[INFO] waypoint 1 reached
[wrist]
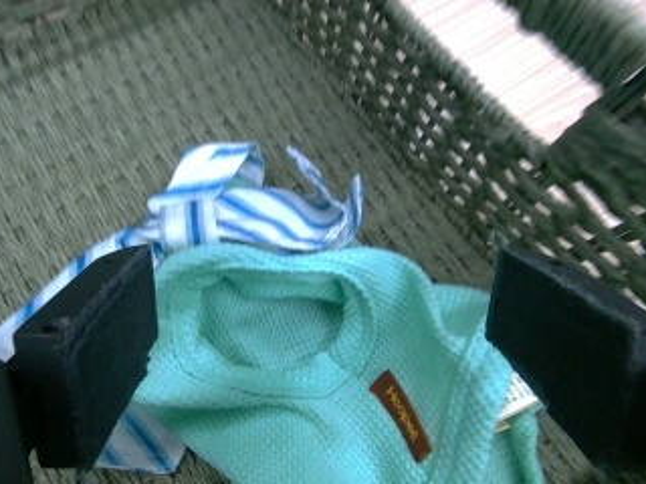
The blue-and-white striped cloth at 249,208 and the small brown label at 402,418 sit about 9.4 cm from each other.
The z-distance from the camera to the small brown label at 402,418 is 15.9 cm.
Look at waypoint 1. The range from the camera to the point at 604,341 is 7.3 cm.
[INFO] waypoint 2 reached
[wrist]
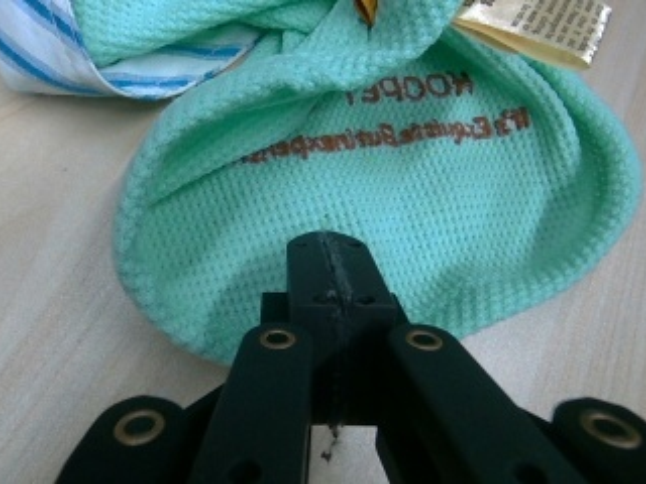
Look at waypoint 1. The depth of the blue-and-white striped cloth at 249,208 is 16.4 cm.
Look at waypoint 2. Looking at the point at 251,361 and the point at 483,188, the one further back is the point at 483,188.
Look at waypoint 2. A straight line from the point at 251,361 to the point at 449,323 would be 6.2 cm long.
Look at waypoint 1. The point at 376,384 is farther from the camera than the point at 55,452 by 10.3 cm.
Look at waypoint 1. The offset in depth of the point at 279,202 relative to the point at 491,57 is -8.7 cm.
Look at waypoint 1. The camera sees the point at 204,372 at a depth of 15.3 cm.
